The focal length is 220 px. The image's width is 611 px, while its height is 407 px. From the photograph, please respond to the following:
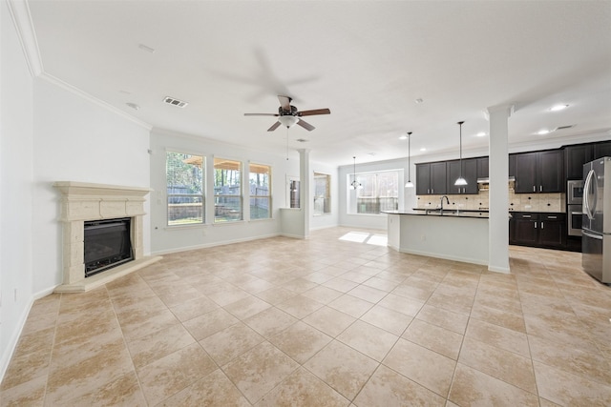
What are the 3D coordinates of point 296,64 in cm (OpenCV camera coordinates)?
(-11, -165, 264)

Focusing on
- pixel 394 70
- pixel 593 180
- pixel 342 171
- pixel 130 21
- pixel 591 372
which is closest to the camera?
pixel 591 372

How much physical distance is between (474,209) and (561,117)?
314 cm

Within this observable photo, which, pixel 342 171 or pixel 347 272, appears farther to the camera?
pixel 342 171

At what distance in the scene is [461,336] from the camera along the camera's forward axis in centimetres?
212

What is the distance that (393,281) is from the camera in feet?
11.5

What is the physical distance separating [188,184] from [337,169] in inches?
263

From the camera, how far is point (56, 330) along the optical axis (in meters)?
2.24

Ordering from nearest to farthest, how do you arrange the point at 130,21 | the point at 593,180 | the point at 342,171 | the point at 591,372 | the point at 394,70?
the point at 591,372 < the point at 130,21 < the point at 394,70 < the point at 593,180 < the point at 342,171

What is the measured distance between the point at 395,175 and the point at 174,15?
8.43 meters

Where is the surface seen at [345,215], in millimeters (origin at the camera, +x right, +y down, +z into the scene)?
(1821, 570, 10273)

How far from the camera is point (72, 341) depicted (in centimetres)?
207

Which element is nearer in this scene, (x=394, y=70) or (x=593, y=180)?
(x=394, y=70)

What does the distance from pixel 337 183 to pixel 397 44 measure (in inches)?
326

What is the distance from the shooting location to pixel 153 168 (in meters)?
5.02

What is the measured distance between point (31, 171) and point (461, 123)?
279 inches

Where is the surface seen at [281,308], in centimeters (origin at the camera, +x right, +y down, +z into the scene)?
(-29, 125, 267)

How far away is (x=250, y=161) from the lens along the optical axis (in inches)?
273

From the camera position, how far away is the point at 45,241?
303 centimetres

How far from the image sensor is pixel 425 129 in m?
5.09

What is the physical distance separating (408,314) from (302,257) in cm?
272

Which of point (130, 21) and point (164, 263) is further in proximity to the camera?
point (164, 263)

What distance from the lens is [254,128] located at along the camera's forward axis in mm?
5004
